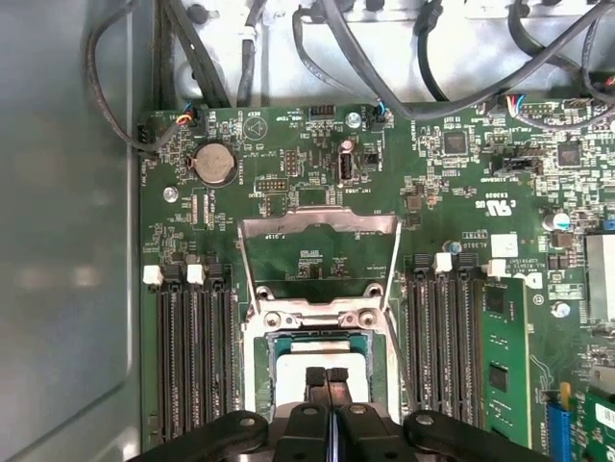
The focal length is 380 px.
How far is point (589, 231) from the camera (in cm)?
19.1
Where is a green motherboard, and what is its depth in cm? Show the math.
Pixel: (490, 202)
Edge pixels: (144, 282), (587, 282)
Size in the image = 587 - 144 = 443 px
True size: about 21.7 cm
Depth = focal length * true size / size in the image = 380 * 21.7 / 443 = 18.6 cm
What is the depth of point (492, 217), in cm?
19.2
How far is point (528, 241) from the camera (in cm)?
19.1
